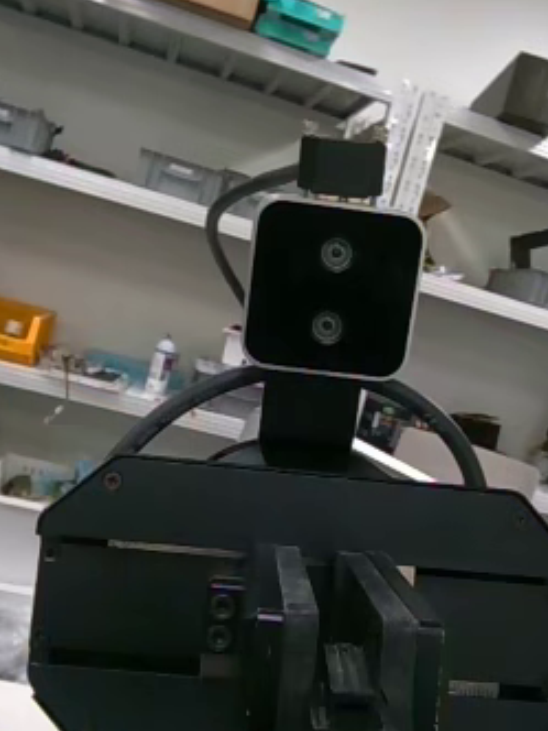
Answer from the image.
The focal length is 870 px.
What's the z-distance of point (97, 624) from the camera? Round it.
It's 0.19 metres away.
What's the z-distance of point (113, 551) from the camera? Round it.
It's 0.19 metres away.
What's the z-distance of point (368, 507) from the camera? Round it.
It's 0.20 metres away.
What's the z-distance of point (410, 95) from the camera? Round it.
It's 2.63 metres away.
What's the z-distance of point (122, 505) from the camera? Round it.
It's 0.20 metres away.
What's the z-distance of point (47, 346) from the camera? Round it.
It's 2.94 metres away.
